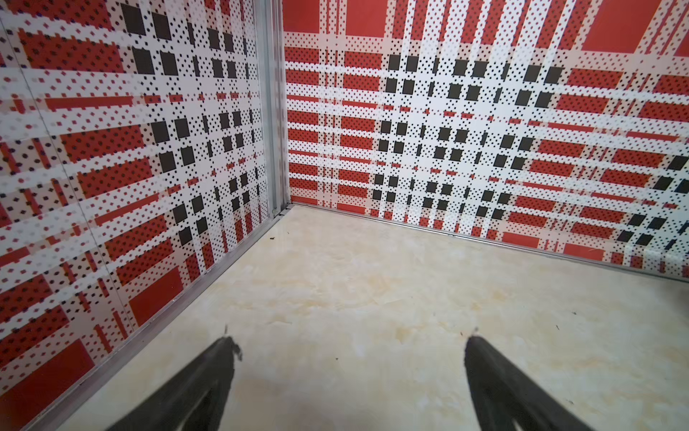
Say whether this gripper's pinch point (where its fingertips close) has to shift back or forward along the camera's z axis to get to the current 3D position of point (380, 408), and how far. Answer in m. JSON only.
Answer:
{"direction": "forward", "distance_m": 0.111}

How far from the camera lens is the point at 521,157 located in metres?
0.443

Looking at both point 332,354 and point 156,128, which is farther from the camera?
point 156,128

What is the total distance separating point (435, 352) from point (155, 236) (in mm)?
354

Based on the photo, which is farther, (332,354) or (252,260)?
(252,260)

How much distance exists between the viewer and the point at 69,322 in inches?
9.11

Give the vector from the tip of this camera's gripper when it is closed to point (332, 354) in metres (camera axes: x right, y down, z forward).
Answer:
(-0.016, 0.083, 0.149)

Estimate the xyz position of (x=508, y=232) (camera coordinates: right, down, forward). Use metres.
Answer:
(0.336, 0.037, 0.505)

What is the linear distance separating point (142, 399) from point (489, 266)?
0.448m

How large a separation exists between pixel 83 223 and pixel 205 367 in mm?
258

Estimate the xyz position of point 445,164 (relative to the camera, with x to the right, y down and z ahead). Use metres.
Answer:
(0.193, -0.090, 0.478)

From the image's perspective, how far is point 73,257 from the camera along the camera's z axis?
227mm

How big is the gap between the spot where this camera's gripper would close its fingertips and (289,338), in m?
0.187

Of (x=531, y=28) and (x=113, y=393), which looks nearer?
(x=113, y=393)

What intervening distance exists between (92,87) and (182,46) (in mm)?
117

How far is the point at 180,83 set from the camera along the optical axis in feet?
0.988

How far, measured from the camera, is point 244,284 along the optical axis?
0.316m

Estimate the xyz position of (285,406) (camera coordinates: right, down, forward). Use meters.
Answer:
(-0.052, 0.151, 0.202)

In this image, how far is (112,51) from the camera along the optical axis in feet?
0.751

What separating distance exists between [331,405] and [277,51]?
505 millimetres

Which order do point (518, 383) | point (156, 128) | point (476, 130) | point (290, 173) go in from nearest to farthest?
1. point (518, 383)
2. point (156, 128)
3. point (476, 130)
4. point (290, 173)

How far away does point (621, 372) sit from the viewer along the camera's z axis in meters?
0.252

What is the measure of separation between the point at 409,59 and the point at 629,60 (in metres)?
0.317

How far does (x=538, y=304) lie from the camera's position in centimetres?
32.7

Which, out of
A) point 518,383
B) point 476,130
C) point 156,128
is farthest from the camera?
point 476,130

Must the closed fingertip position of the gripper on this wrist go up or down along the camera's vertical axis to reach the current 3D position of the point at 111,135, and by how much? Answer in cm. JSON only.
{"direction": "up", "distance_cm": 12.2}

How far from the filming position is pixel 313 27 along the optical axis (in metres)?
0.425
